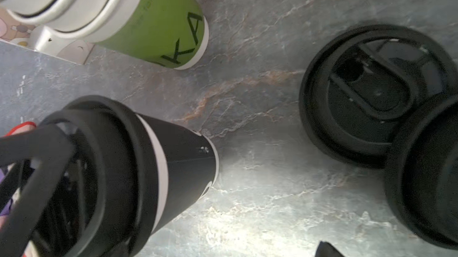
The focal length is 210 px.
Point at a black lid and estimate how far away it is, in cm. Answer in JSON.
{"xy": [383, 67], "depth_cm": 12.6}
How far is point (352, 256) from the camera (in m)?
0.157
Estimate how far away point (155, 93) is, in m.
0.234
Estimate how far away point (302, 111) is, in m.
0.151
